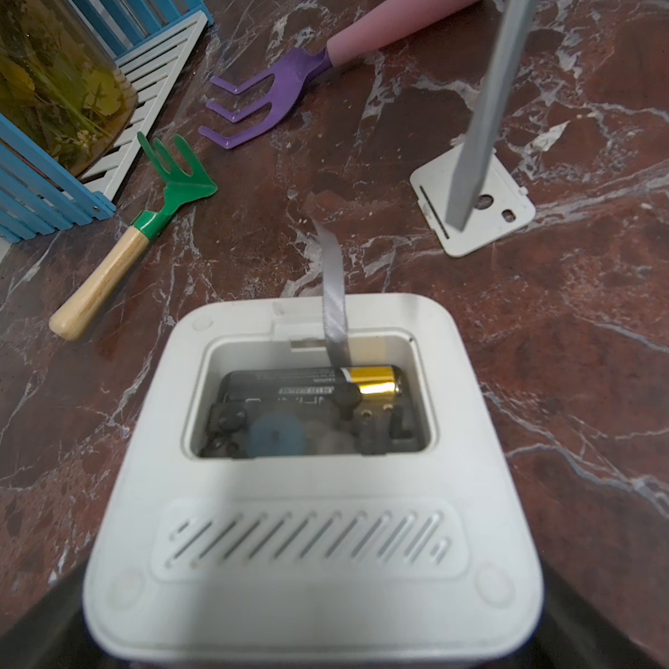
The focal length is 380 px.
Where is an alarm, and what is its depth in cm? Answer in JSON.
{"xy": [299, 608], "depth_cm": 6.2}
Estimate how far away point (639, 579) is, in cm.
9.8
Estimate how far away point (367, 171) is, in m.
0.216
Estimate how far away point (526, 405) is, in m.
0.127
